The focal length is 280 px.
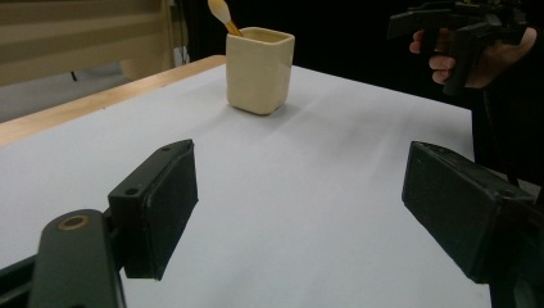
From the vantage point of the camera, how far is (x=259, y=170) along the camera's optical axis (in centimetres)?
32.6

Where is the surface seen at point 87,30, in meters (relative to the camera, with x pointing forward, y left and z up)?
(1.489, 0.994, 0.669)

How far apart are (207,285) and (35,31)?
1.669m

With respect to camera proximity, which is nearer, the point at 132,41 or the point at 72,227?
the point at 72,227

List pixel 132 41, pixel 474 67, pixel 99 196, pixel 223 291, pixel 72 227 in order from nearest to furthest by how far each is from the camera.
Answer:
pixel 72 227, pixel 223 291, pixel 99 196, pixel 474 67, pixel 132 41

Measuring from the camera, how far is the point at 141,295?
0.197 meters

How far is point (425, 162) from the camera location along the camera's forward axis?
0.091 metres

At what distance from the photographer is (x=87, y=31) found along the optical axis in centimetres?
149.4

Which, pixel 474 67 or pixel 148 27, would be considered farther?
pixel 148 27

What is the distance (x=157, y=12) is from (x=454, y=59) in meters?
1.848

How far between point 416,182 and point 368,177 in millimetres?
245

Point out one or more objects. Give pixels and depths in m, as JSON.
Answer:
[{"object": "cup", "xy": [259, 69], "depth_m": 0.390}]

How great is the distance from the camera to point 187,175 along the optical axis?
0.298 ft

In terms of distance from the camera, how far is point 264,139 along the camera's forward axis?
0.381m

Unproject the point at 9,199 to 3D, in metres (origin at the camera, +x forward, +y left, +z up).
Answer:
(0.257, 0.244, -0.042)

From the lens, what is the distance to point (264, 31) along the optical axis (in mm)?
435

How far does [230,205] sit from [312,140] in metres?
0.163

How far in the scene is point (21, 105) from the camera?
1.729 metres
